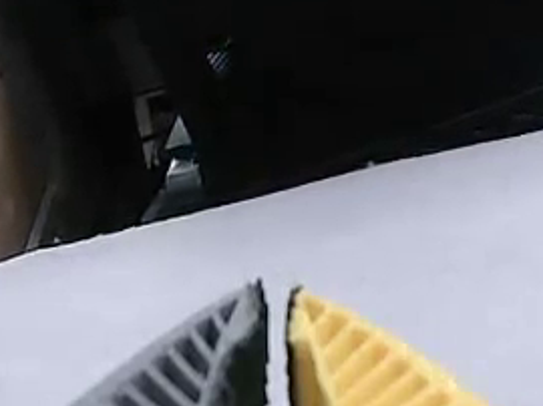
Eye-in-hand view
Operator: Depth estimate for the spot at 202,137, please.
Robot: About 64 cm.
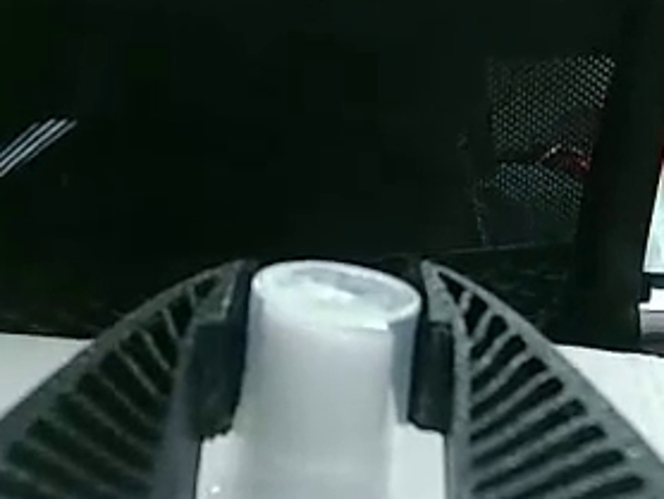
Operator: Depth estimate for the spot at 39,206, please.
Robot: About 60 cm.
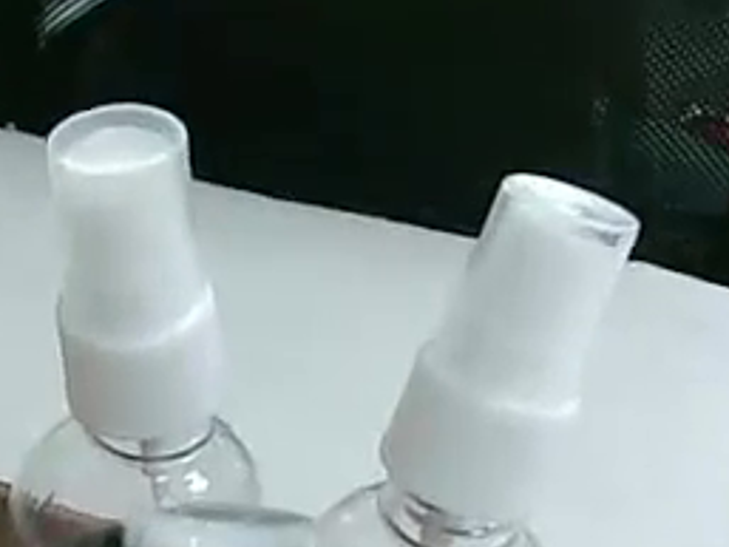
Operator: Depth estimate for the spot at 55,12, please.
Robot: About 63 cm.
